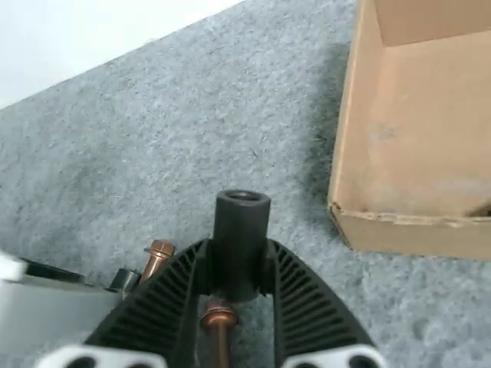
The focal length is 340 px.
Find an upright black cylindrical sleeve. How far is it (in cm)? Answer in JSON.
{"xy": [242, 231], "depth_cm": 11.7}
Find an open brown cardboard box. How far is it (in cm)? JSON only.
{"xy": [414, 153], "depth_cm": 19.4}
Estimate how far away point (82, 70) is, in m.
0.43
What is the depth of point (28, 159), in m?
0.37
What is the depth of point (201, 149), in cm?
26.8
